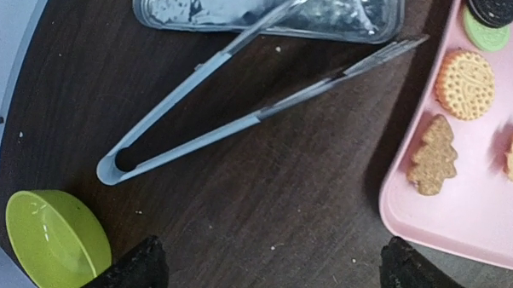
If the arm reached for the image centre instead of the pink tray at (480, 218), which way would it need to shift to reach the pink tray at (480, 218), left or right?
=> right
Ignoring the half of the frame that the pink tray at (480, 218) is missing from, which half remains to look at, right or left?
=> right
